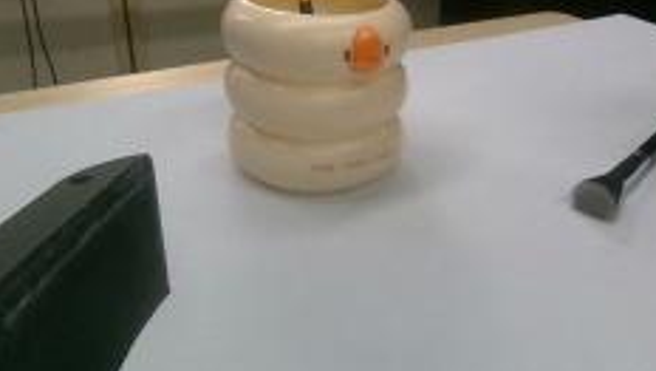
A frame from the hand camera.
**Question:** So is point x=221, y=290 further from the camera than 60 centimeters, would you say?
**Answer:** No.

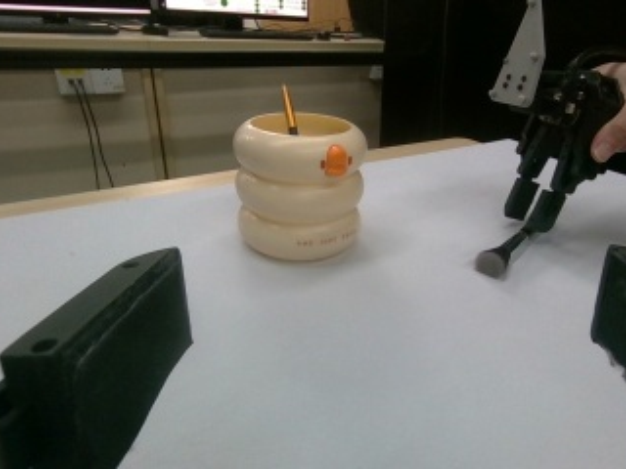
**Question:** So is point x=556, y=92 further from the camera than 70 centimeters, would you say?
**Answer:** No.

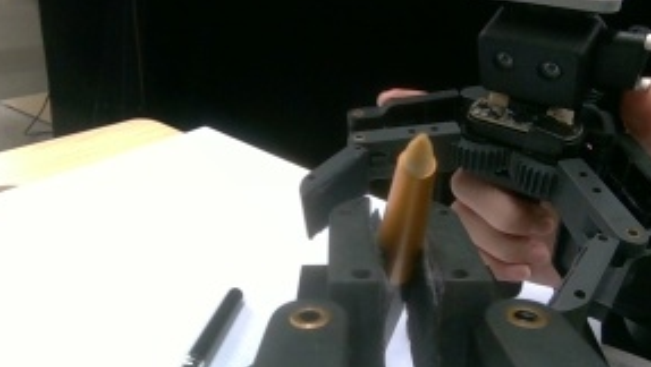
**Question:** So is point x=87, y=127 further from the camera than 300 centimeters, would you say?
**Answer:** No.

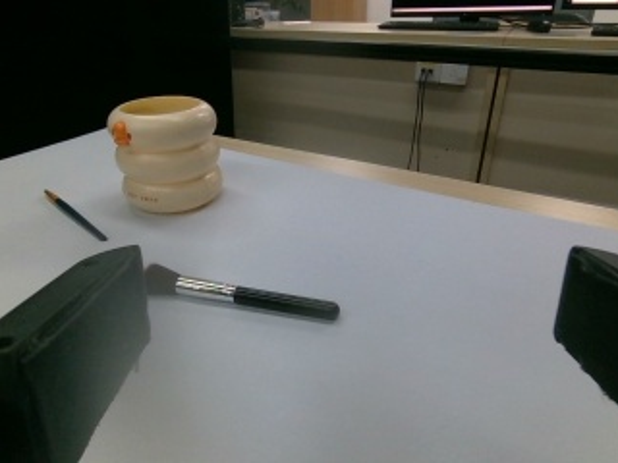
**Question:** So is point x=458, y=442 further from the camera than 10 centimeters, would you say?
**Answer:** Yes.

